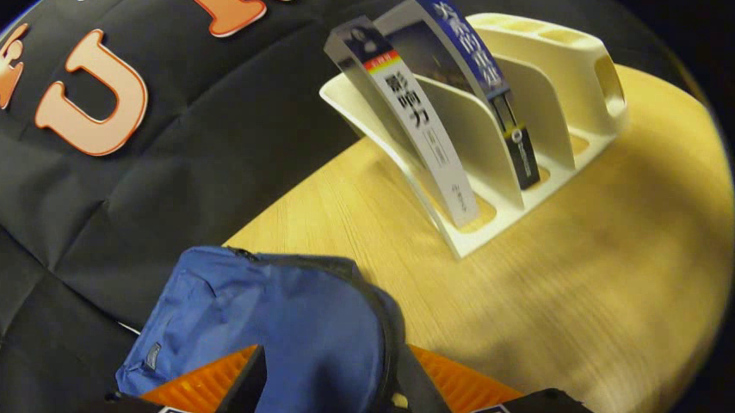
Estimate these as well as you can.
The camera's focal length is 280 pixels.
the spot at 164,329 distance from viewpoint	28.5 cm
d(the spot at 201,88, the blue schoolbag at 276,348)	54.5 cm
nearer the camera, the spot at 305,310 or the spot at 201,88	the spot at 305,310
shallower of the blue schoolbag at 276,348 and the spot at 299,391	the spot at 299,391
